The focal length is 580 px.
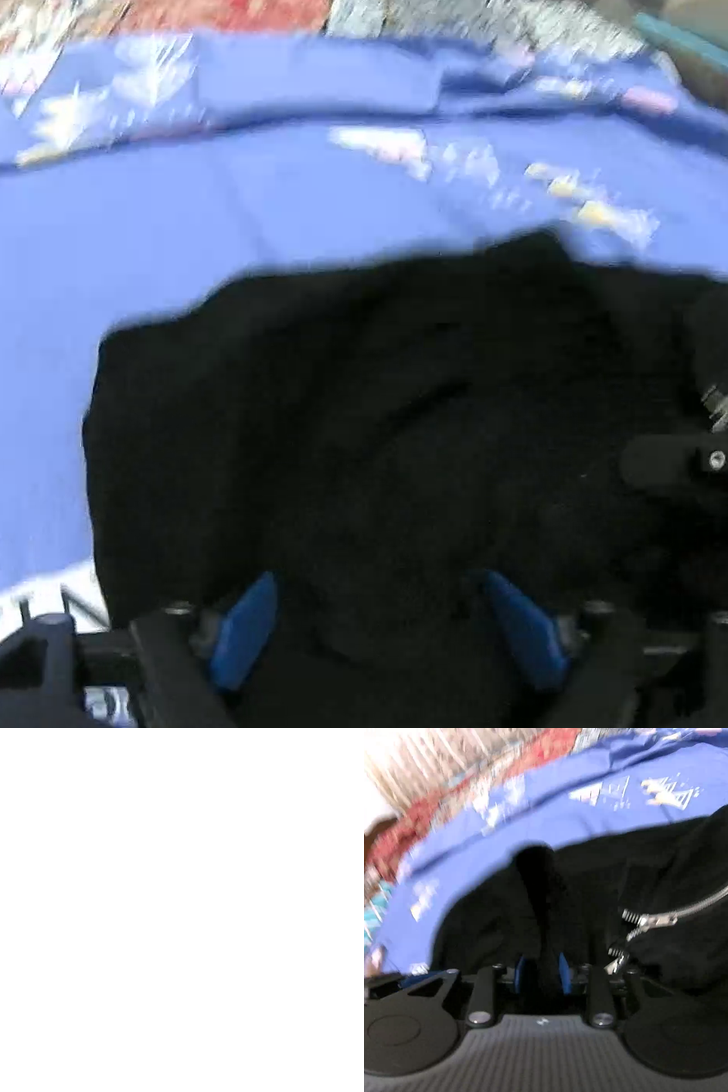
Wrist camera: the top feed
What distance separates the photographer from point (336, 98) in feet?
1.595

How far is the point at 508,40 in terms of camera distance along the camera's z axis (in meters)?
0.645

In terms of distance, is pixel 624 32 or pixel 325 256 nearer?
pixel 325 256

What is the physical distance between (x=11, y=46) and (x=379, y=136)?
0.394m

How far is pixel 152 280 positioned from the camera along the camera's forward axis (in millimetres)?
297

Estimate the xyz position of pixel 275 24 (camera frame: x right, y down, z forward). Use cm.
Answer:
(-9.7, -36.4, 53.4)

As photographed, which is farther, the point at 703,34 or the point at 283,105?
the point at 703,34

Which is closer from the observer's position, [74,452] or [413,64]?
[74,452]

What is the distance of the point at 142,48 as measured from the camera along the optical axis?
1.542ft

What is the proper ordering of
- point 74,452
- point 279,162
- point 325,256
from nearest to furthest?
point 74,452 → point 325,256 → point 279,162

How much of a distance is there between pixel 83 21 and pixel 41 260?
14.19 inches

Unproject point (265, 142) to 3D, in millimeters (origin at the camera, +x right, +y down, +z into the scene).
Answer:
(-81, -183, 447)

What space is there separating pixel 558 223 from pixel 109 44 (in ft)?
1.470

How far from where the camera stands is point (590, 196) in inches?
16.73

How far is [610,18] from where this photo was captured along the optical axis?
842mm

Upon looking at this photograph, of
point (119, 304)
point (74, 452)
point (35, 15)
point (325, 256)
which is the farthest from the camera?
point (35, 15)

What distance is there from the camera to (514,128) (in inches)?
21.25

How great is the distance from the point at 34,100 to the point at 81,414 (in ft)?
1.322

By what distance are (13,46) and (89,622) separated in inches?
22.41

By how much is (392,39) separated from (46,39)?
0.359 metres

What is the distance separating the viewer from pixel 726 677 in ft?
0.202

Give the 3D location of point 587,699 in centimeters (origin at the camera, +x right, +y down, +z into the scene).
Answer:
(3.0, 4.4, 6.3)

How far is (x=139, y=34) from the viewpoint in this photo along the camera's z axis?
0.476m
